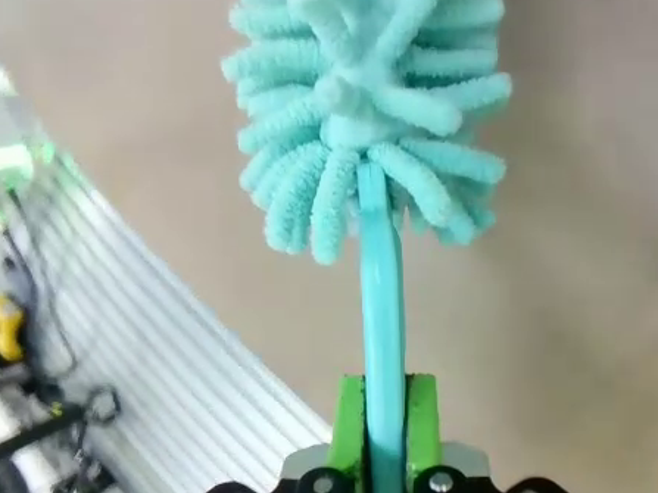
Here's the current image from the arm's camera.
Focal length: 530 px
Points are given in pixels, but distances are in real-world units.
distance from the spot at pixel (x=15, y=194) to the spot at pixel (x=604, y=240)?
Best guess: 75.5 cm.

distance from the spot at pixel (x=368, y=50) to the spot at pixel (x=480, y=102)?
Best guess: 2.7 cm.

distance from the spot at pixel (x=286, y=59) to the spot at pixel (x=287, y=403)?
Best guess: 47.8 cm.

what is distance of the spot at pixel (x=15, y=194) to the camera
69.4 cm from the camera.

